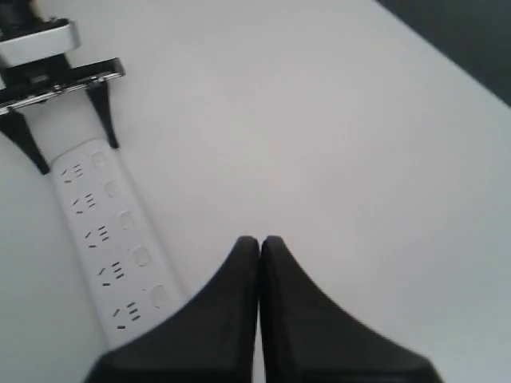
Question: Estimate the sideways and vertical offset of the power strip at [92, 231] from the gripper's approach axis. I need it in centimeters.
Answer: The gripper should go 15.9 cm to the left and 11.7 cm down.

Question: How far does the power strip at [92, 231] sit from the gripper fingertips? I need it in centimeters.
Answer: Looks like 31.8 cm.

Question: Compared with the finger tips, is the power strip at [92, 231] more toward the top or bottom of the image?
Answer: The power strip at [92, 231] is nearer the top of the image than the finger tips.

